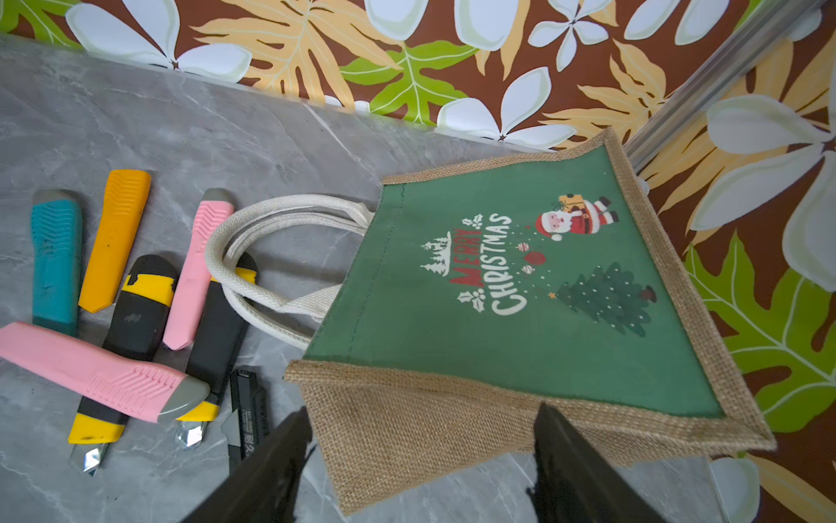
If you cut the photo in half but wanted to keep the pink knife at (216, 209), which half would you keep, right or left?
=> left
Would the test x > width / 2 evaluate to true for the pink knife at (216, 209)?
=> no
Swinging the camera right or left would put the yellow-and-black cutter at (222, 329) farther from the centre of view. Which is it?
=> right
